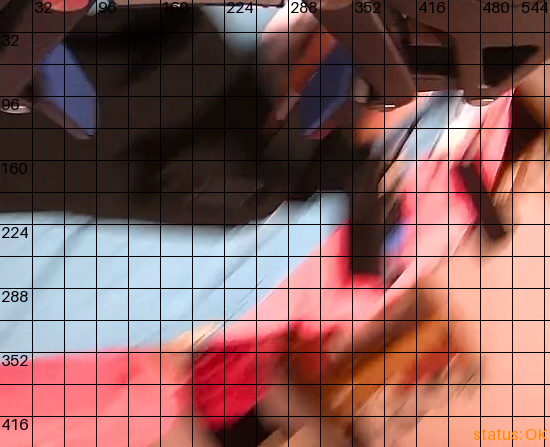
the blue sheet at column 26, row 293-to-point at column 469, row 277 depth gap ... 178.2 cm.
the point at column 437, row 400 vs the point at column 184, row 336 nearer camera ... The point at column 184, row 336.
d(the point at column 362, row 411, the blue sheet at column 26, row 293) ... 209.3 cm.
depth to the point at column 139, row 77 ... 23.5 cm.
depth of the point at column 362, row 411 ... 212.0 cm.
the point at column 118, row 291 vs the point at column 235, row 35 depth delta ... 19.2 cm.
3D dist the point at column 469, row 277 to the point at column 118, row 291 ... 204.1 cm.
